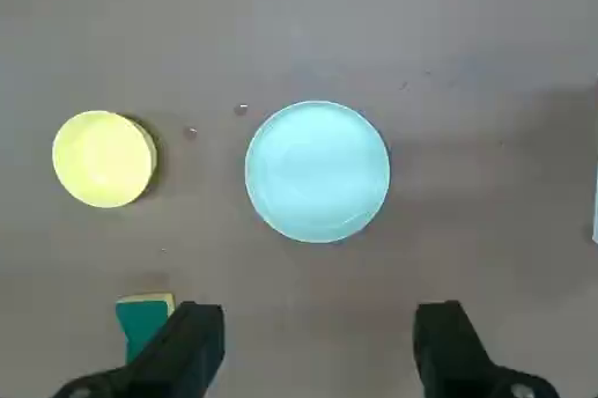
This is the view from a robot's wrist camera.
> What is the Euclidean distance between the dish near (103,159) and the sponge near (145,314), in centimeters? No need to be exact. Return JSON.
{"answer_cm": 21}
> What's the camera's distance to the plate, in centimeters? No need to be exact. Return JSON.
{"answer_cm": 58}
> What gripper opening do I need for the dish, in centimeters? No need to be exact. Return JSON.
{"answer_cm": 12}
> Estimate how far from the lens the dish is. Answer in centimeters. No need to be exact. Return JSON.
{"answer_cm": 57}
